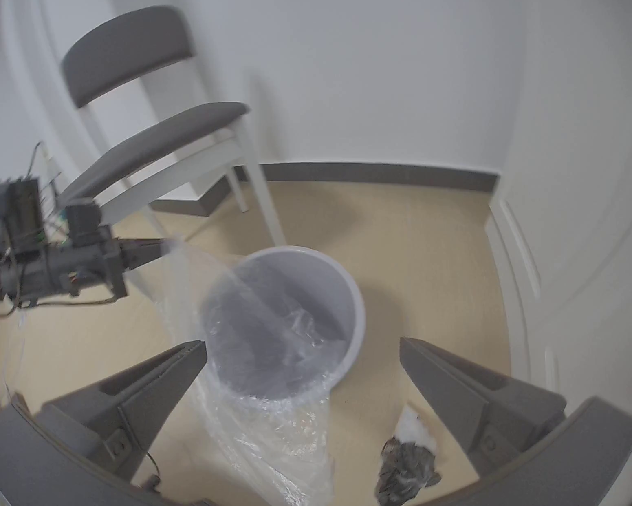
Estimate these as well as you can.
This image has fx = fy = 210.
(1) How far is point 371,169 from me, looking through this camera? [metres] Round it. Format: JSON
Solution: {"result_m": 0.78}
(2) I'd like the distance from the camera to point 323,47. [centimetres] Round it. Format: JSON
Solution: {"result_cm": 48}
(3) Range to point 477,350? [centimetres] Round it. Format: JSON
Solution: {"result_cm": 39}
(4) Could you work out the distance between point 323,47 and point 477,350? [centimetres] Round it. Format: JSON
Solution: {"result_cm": 92}
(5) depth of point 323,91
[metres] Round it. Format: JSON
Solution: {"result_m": 0.60}
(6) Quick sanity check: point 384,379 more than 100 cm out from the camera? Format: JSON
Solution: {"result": false}
